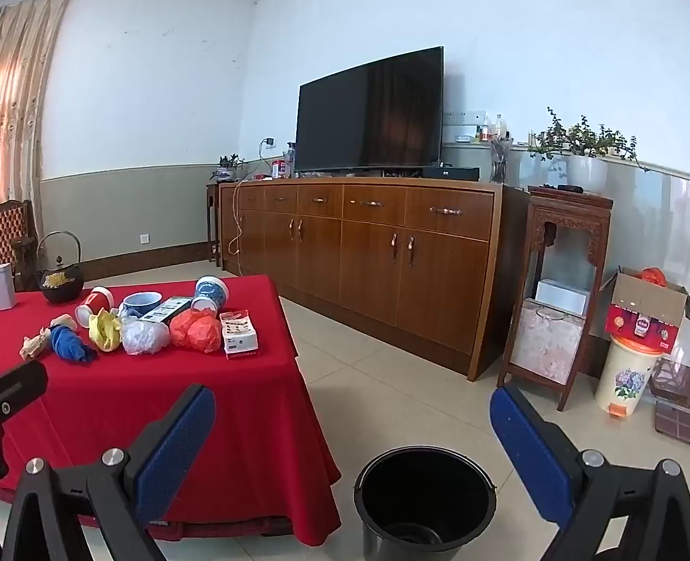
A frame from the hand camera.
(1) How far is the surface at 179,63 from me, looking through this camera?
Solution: around 2.451 meters
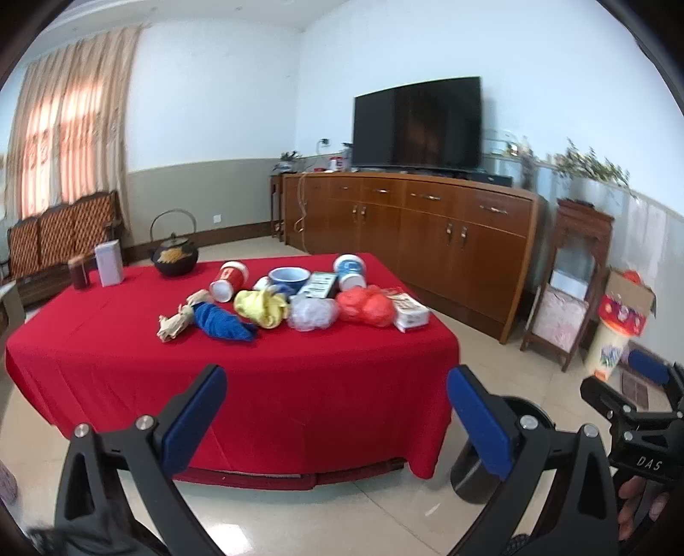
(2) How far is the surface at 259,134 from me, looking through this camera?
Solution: around 2.629 meters
